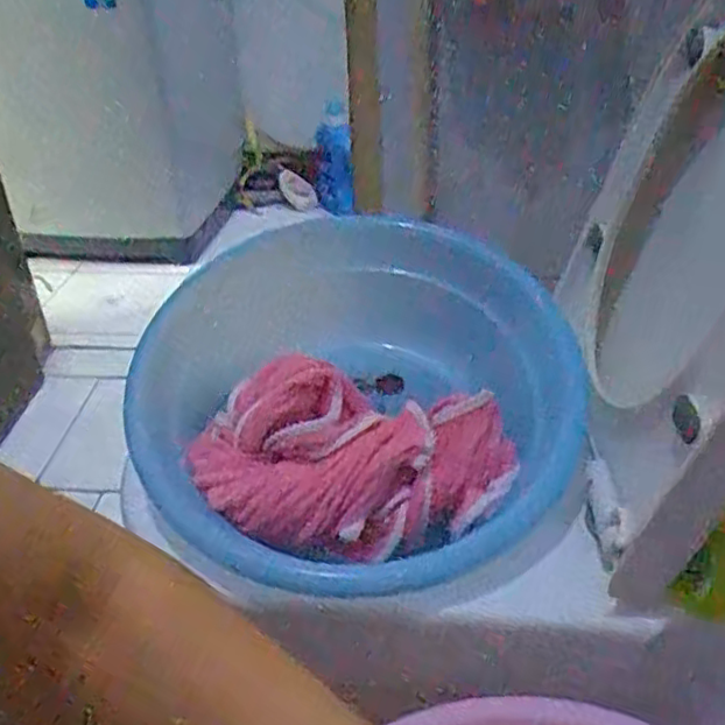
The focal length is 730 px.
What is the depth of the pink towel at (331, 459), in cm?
59.9
